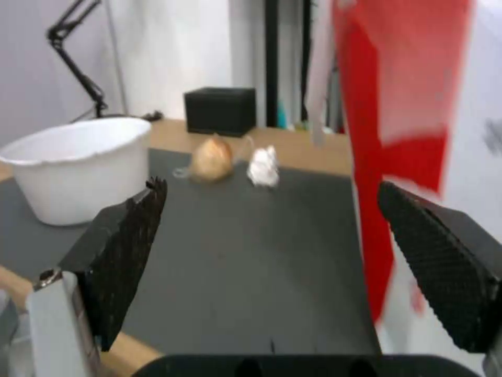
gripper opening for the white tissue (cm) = 5.7
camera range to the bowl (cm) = 37.4
